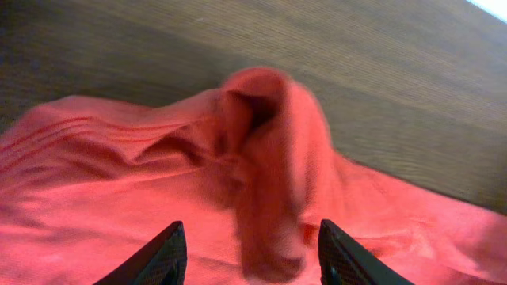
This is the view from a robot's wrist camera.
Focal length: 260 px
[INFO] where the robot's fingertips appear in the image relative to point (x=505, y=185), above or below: below
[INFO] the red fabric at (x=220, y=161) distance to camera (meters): 0.159
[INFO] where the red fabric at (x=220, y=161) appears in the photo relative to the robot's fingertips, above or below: above
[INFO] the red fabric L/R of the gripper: left
